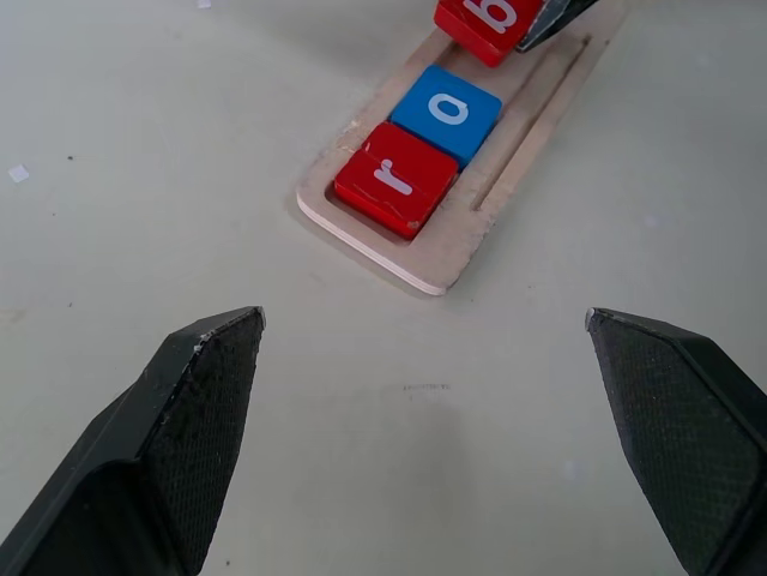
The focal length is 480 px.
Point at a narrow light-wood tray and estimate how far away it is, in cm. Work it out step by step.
Pixel: (536, 83)
Edge pixels: (404, 66), (537, 153)
Apparent span = sqrt((537 - 404)^2 + (153 - 66)^2) = 159 px
True span ≈ 5.7 cm
Depth = focal length * true span / apparent span = 480 * 5.7 / 159 = 17.2 cm
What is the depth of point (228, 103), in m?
0.161
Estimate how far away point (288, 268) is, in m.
0.142
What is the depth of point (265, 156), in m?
0.155
